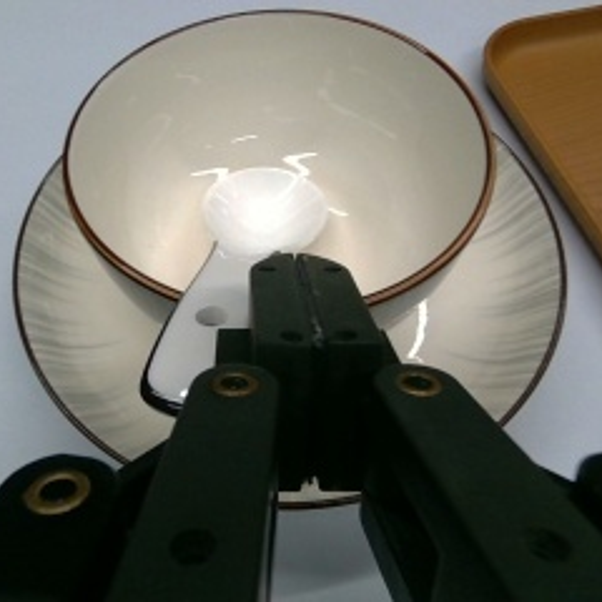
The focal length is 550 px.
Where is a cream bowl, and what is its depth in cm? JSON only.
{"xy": [297, 91], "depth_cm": 18.4}
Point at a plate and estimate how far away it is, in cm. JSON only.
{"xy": [475, 324], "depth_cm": 18.1}
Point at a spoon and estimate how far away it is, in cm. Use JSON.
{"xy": [264, 204], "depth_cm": 19.9}
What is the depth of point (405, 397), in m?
0.07
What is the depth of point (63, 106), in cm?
26.8
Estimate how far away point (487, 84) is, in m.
0.26
